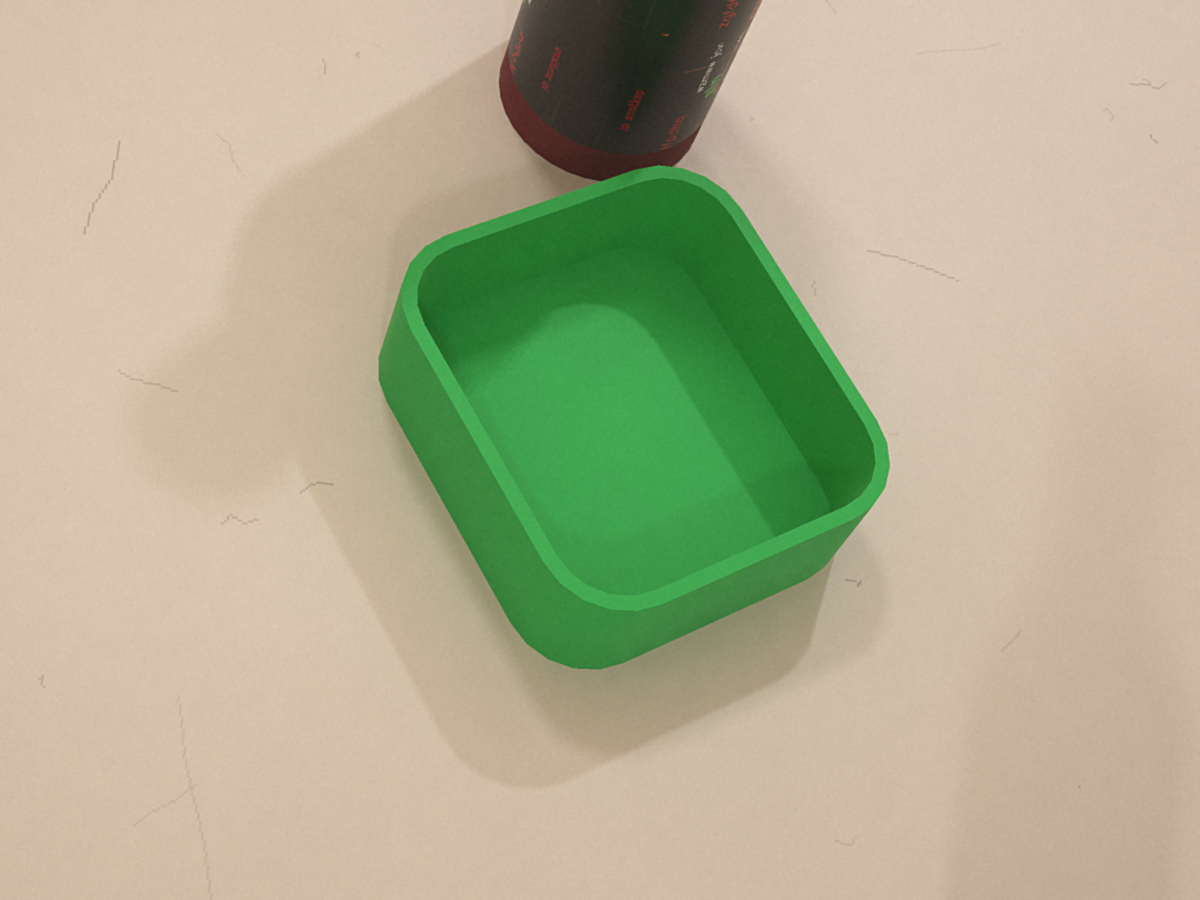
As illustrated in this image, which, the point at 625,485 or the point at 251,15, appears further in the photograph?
the point at 251,15

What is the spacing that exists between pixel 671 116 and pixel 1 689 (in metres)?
0.250

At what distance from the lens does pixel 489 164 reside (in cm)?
66.9

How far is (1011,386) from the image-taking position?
26.68 inches

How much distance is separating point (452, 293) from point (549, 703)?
4.76 inches

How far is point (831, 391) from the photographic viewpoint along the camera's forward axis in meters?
0.618

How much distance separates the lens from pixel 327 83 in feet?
2.191

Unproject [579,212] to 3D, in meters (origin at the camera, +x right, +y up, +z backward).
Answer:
(-0.006, 0.067, -0.626)

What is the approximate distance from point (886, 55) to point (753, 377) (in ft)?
0.459

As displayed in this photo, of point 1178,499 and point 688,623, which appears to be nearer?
point 688,623

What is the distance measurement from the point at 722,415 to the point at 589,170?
0.288ft

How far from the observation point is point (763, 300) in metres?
0.633

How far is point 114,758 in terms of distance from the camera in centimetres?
55.6

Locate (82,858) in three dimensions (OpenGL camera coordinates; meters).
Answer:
(-0.126, -0.099, -0.543)

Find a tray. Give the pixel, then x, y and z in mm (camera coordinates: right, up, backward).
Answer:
(627, 413), at (8, 10, -636)

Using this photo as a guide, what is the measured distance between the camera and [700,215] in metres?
0.643

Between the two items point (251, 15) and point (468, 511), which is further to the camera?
point (251, 15)

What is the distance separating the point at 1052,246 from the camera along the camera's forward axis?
0.707 metres
